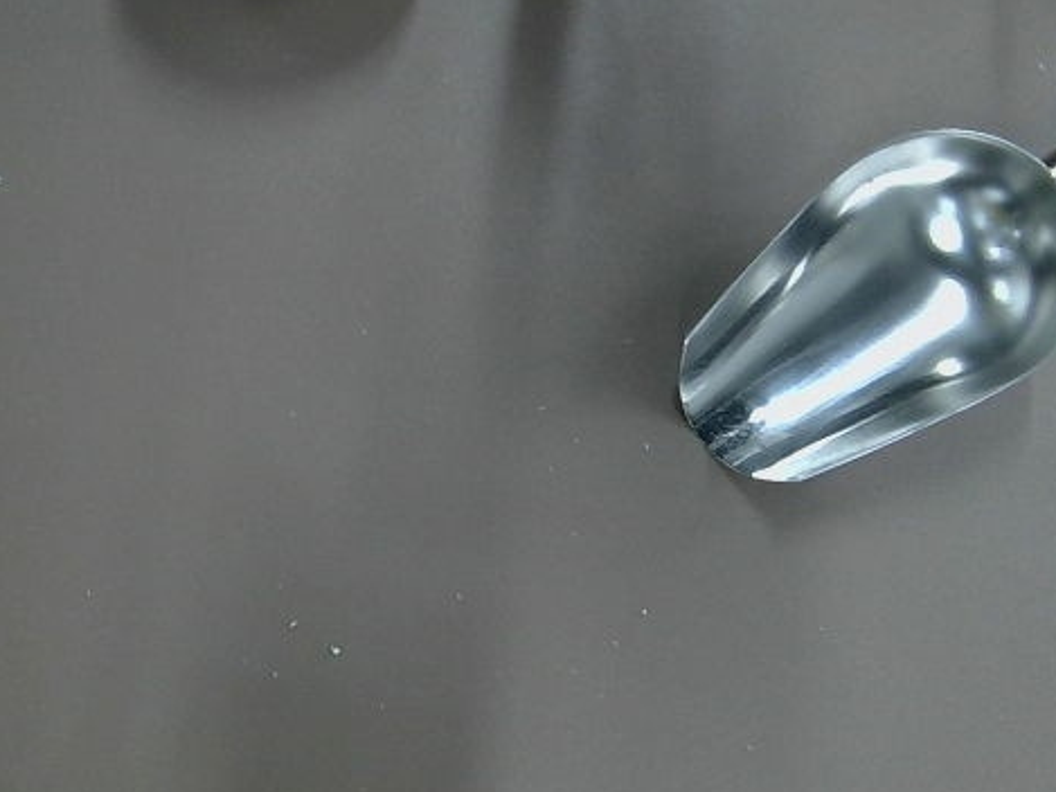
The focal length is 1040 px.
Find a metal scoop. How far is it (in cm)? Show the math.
Location: (922, 286)
Edges: (885, 146), (1004, 386)
Span in the image = sqrt((1004 - 885)^2 + (386 - 146)^2) = 268 px
Actual span: about 9.6 cm
Distance = focal length * actual span / span in the image = 1040 * 9.6 / 268 = 37.3 cm
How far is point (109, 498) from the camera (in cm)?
41.5
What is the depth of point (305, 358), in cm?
42.0
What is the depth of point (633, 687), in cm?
38.8
